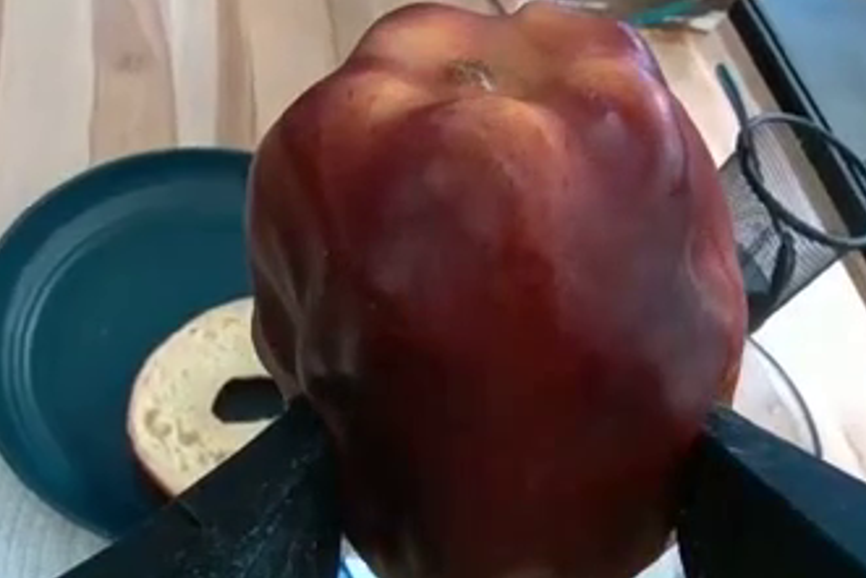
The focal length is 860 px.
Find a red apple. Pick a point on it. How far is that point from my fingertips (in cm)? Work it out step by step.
Where the fingertips would meet: at (540, 449), depth ~ 10.9 cm
Red apple: at (498, 302), depth ~ 8.0 cm
Forward = object depth - fingertip depth = 8.0 - 10.9 = -2.9 cm
Right of the fingertips ~ -0.7 cm
Down from the fingertips ~ -1.9 cm
Total distance = sqrt(forward**2 + right**2 + down**2) = sqrt((-2.9)**2 + (-0.7)**2 + (-1.9)**2) = 3.5 cm
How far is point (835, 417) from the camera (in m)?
0.494
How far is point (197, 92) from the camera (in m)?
0.470
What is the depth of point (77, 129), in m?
0.428
